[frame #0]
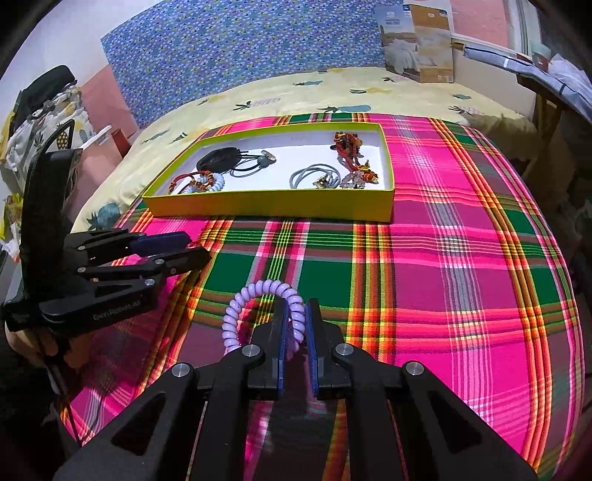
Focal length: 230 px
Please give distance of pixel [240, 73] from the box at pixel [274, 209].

1373 mm

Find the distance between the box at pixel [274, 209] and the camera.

198 mm

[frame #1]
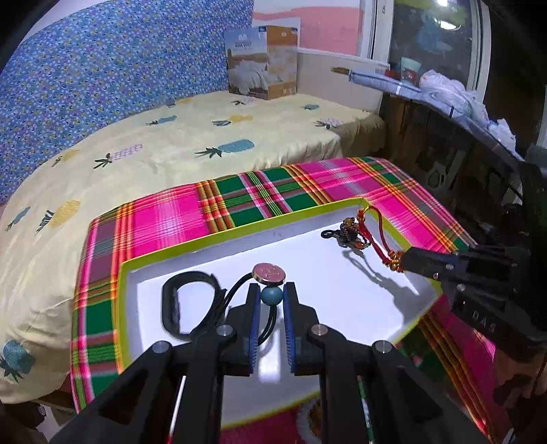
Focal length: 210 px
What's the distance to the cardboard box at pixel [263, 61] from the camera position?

922 mm

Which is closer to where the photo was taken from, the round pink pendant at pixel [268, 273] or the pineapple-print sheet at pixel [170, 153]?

the round pink pendant

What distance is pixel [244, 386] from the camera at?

126 mm

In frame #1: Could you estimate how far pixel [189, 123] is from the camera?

760 mm

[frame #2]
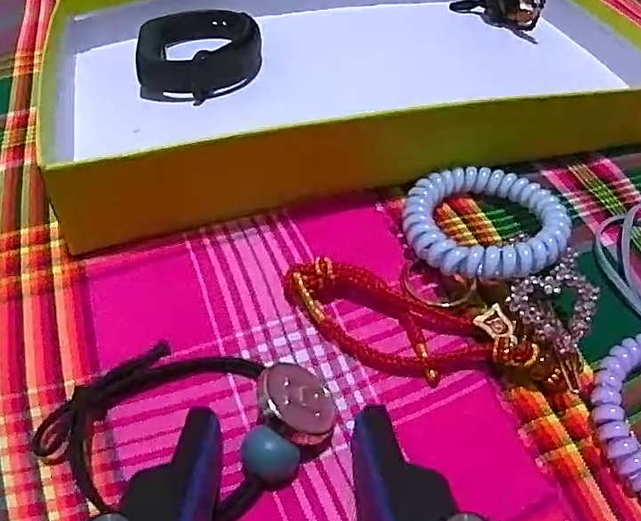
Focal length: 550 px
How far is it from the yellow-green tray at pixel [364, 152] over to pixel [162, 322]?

78 mm

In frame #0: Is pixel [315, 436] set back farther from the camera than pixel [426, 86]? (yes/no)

no

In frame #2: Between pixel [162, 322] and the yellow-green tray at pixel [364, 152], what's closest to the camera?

pixel [162, 322]

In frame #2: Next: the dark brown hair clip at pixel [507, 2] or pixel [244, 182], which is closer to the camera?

pixel [244, 182]

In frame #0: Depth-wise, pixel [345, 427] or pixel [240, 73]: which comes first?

pixel [345, 427]

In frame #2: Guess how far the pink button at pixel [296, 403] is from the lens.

119 mm

